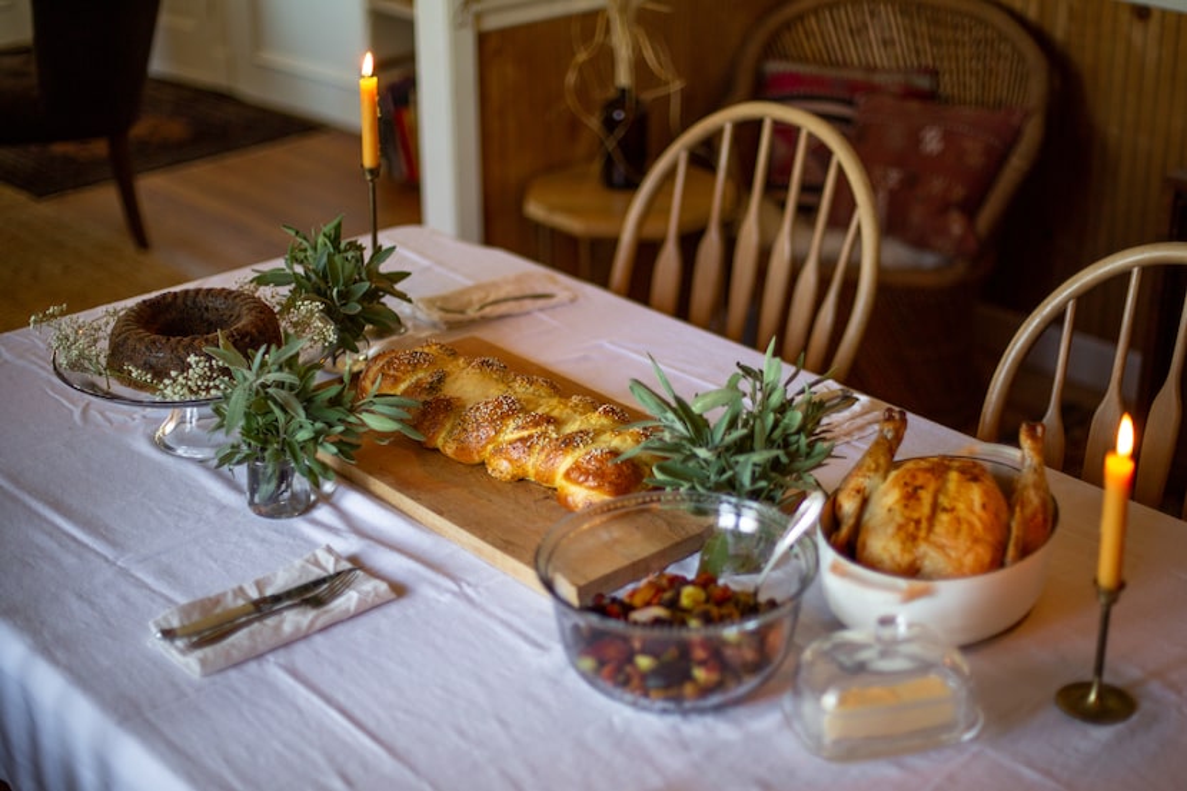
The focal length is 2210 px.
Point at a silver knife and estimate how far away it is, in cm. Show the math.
Location: (250, 607)
Opposite edges: (159, 638), (358, 570)
Size in pixels = sqrt((358 - 159)^2 + (638 - 570)^2) = 210 px
Real size ≈ 19.0 cm
Distance = focal length * real size / size in pixels = 2210 * 19.0 / 210 = 200.0 cm
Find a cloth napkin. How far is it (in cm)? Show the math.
Location: (278, 621)
Opposite edges: (160, 650), (383, 581)
Size in pixels = sqrt((383 - 160)^2 + (650 - 581)^2) = 233 px
Real size ≈ 21.0 cm
Distance = focal length * real size / size in pixels = 2210 * 21.0 / 233 = 199.2 cm
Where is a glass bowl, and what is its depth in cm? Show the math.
Location: (675, 549)
Opposite edges: (547, 590), (798, 601)
Size in pixels = sqrt((798 - 547)^2 + (601 - 590)^2) = 251 px
Real size ≈ 22.5 cm
Distance = focal length * real size / size in pixels = 2210 * 22.5 / 251 = 198.1 cm
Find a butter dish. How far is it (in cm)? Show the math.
Location: (881, 693)
Opposite edges: (785, 698), (973, 688)
Size in pixels = sqrt((973 - 785)^2 + (698 - 688)^2) = 188 px
Real size ≈ 15.6 cm
Distance = focal length * real size / size in pixels = 2210 * 15.6 / 188 = 183.4 cm
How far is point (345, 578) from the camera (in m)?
2.051
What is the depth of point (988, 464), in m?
2.077
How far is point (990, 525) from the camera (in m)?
1.947
